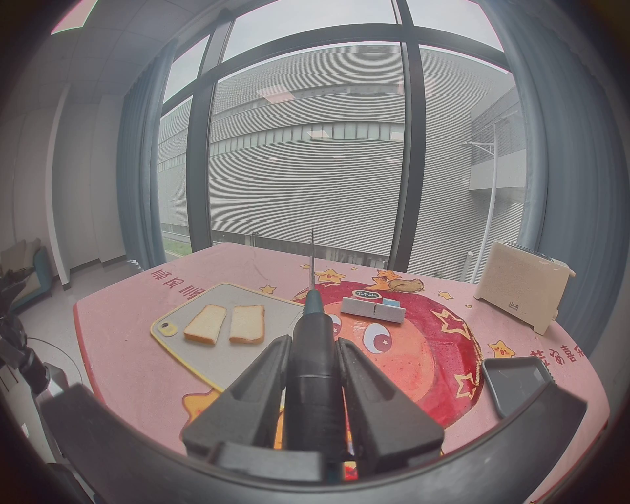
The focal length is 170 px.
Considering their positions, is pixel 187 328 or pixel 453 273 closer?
pixel 187 328

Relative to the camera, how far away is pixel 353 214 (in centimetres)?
91.7

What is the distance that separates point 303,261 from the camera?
0.54 m

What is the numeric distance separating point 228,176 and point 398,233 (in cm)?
120.1

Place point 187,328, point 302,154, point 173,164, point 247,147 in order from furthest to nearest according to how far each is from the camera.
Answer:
point 173,164
point 247,147
point 302,154
point 187,328

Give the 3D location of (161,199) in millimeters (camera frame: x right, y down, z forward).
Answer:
(-1670, -573, 1435)

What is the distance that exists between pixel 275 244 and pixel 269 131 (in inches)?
29.67

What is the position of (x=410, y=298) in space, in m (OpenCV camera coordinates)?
(0.224, 0.107, 0.356)

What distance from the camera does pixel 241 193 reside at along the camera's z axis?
44.30 inches

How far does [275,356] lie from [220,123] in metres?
1.59

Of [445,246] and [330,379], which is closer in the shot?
[330,379]

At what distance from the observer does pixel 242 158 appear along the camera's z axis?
3.442 feet

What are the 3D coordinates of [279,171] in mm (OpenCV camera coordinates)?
(-212, -500, 987)

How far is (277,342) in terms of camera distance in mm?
79

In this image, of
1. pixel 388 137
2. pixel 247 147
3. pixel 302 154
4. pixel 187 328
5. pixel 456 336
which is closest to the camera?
pixel 187 328

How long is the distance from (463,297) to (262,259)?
1.946 ft

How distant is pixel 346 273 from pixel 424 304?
0.710 ft

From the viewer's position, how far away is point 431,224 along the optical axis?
0.74 m

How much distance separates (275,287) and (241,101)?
4.453 feet

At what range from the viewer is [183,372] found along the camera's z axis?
0.503 feet

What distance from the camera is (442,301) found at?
0.34 m

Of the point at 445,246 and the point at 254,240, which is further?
the point at 254,240

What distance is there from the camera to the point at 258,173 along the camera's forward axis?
104.1 centimetres
